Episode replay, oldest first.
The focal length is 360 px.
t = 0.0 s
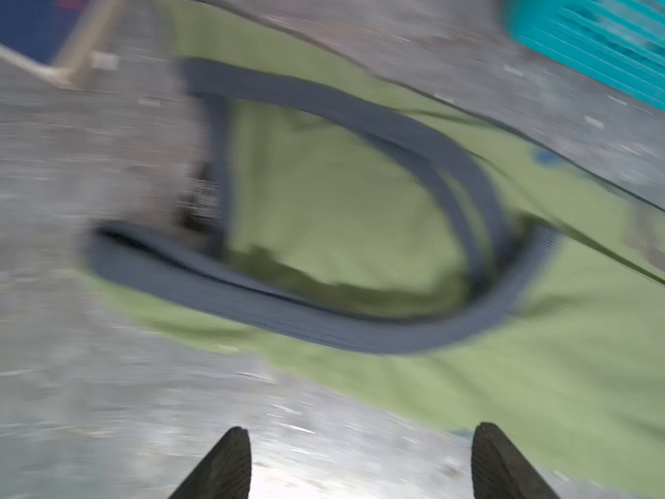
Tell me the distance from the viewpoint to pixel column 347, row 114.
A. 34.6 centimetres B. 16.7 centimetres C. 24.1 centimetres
C
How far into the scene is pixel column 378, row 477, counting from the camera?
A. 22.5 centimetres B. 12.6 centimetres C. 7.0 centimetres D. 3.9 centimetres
A
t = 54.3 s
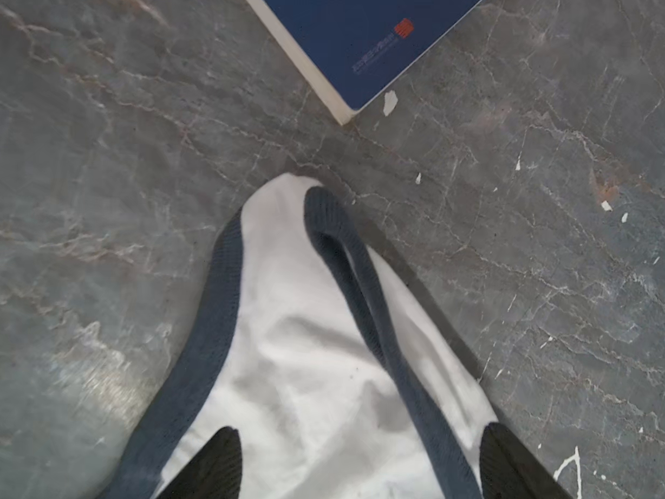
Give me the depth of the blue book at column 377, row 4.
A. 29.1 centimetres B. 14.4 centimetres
B
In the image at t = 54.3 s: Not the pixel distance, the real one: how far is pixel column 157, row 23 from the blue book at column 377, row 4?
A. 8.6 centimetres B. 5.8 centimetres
A
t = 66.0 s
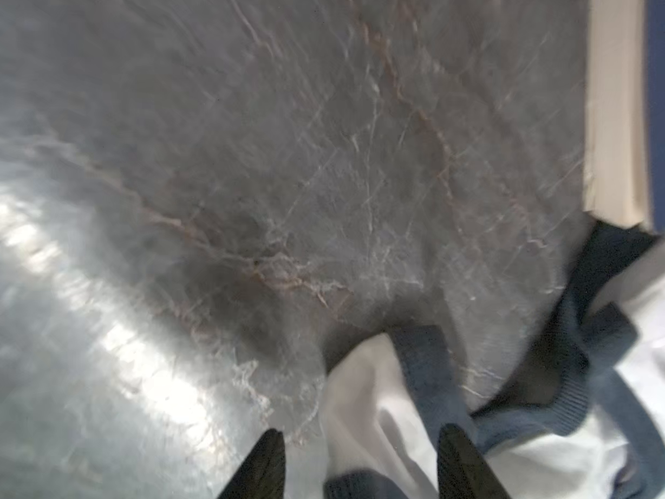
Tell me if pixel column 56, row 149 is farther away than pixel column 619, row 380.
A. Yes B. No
B
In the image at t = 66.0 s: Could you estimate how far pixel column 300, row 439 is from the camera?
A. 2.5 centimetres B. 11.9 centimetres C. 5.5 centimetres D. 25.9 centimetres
B
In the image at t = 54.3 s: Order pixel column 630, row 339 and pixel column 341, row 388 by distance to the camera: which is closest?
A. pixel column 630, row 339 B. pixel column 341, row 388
B
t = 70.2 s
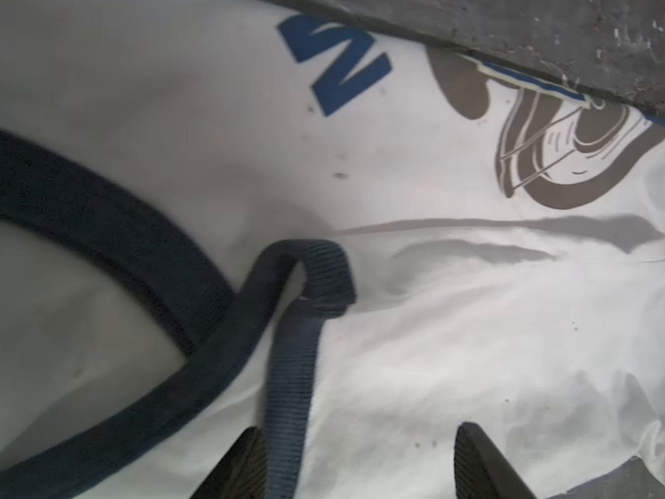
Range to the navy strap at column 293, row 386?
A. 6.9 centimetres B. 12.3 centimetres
B
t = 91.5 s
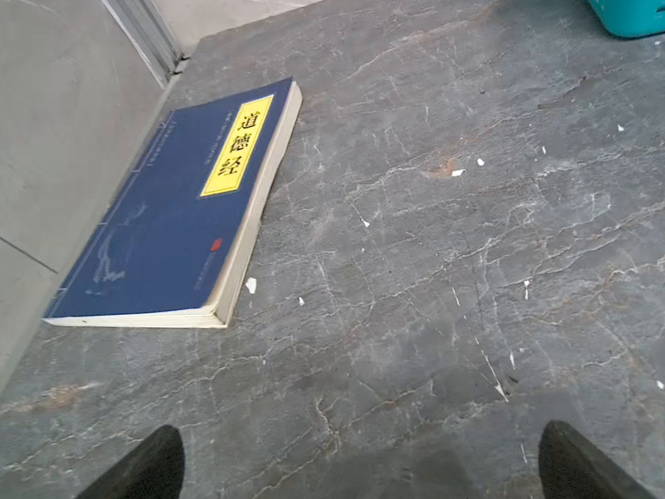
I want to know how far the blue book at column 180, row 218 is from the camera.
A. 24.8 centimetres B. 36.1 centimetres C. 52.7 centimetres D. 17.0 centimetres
A
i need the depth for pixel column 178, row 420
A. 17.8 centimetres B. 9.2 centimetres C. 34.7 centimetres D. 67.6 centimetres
A
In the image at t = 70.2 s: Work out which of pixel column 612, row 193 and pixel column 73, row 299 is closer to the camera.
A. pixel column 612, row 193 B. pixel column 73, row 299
B
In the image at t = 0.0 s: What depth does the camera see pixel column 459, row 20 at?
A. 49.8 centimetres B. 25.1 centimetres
B
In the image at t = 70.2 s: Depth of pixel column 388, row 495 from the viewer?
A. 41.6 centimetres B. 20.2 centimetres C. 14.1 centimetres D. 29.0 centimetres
C
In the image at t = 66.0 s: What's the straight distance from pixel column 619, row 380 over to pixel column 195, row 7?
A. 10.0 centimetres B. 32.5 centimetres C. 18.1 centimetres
C
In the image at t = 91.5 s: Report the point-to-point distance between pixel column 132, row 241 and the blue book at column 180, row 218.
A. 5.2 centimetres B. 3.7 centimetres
B
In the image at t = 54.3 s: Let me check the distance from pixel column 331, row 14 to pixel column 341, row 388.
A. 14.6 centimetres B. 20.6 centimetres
A
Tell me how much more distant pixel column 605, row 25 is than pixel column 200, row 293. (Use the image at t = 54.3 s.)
2.4 centimetres.
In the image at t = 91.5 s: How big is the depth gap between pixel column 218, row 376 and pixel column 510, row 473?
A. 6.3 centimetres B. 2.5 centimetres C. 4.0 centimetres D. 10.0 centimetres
A
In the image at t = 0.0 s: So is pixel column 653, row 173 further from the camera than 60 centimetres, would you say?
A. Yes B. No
B
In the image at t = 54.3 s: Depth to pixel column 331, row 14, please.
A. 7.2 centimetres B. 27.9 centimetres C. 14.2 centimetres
C
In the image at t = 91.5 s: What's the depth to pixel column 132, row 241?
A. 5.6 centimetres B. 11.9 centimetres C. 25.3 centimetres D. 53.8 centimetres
C
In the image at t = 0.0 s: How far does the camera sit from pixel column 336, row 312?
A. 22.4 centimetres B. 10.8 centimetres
A
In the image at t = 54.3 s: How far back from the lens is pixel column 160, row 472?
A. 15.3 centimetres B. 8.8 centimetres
A
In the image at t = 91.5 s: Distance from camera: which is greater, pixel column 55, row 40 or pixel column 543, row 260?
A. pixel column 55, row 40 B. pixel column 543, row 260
A
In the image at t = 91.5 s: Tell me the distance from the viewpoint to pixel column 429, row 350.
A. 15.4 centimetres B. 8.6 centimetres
A
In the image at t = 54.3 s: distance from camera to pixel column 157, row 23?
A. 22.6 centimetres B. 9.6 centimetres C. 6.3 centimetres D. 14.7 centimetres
D
